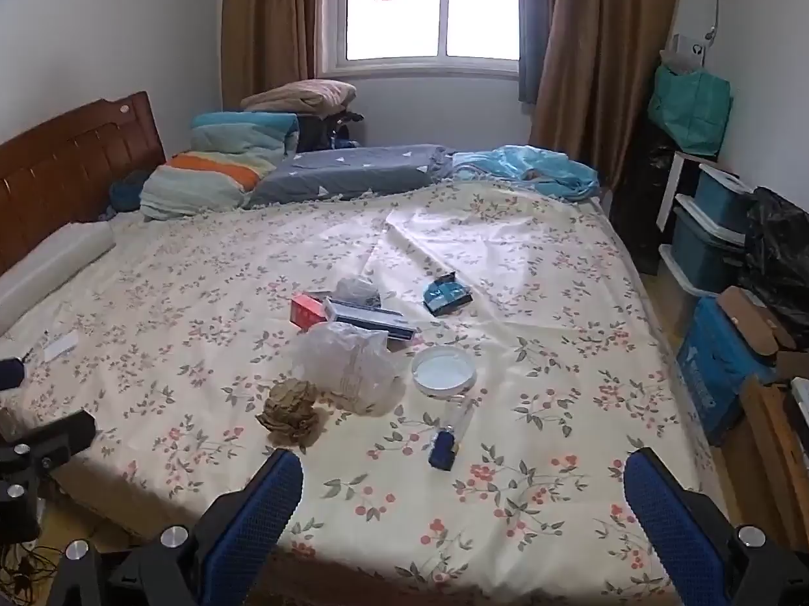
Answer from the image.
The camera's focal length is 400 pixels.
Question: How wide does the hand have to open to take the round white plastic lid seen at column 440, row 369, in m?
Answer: 0.090

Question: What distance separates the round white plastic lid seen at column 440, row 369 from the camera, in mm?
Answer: 569

